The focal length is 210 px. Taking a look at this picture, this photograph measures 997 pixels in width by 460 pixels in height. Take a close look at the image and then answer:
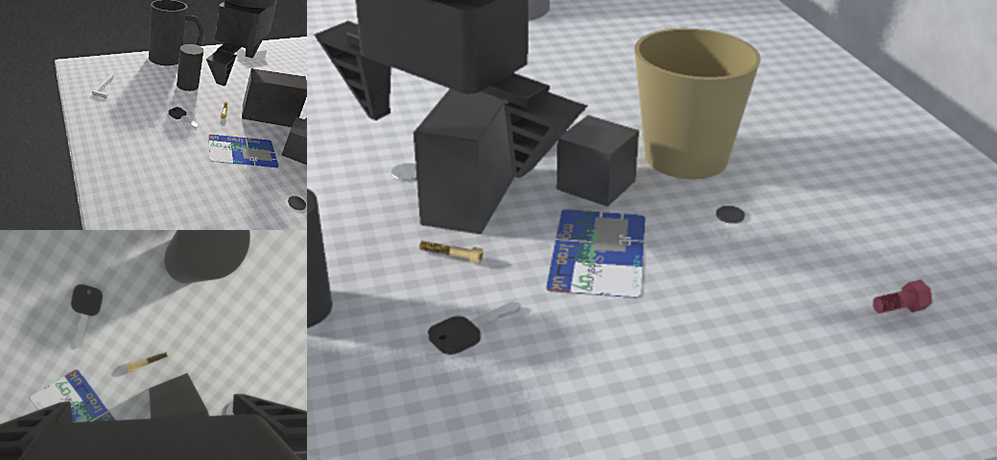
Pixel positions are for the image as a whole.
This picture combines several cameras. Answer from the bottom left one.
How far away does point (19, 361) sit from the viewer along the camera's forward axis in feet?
0.621

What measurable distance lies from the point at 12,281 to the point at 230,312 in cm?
18.4

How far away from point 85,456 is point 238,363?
6.92 inches

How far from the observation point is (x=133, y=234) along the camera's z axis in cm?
16.8

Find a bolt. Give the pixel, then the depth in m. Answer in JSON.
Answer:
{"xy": [144, 362], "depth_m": 0.187}

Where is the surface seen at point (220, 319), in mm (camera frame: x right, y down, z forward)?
(60, -22, 188)

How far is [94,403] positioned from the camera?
20.2 cm

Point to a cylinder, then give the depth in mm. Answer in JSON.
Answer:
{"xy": [205, 254], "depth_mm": 111}

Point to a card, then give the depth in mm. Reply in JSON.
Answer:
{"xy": [77, 396], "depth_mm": 199}

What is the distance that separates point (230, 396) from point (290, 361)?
0.064 metres

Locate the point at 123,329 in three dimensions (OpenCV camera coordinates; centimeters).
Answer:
(-2.6, -1.3, 18.6)

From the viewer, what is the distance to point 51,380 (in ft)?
0.640

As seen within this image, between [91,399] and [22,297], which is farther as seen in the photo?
[91,399]

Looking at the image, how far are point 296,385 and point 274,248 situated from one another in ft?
0.425

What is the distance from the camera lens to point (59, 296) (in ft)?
0.580

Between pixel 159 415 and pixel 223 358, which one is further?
pixel 223 358

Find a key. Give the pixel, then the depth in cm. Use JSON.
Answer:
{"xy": [85, 308], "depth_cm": 17.7}

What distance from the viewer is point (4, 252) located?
0.167 meters

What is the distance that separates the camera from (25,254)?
16.8 centimetres

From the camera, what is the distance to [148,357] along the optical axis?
19.4 centimetres
